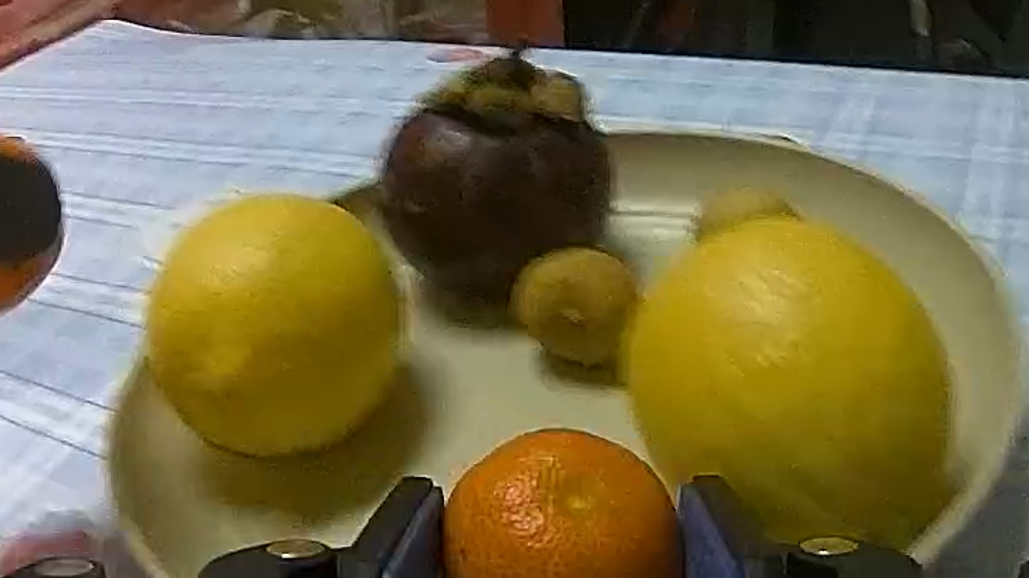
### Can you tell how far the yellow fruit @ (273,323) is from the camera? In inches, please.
8 inches

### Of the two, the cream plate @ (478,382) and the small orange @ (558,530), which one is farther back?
the cream plate

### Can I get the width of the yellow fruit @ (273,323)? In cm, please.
5 centimeters

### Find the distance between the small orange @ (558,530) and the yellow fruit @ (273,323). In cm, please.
10 centimeters

